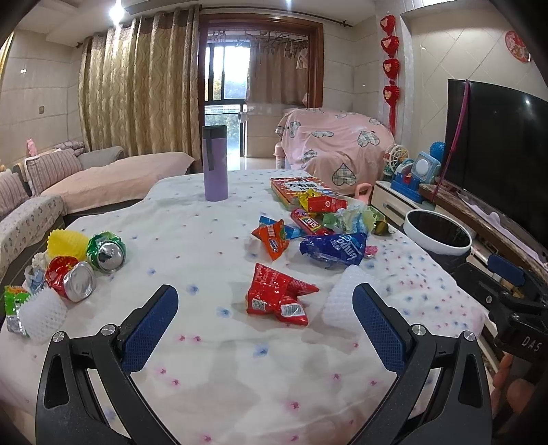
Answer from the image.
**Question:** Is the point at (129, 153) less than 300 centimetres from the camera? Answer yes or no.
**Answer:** Yes.

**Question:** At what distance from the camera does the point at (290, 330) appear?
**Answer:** Around 22 centimetres.

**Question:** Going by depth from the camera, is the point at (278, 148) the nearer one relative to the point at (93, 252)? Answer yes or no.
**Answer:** No.

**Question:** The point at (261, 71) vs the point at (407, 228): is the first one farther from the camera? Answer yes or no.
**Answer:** Yes.

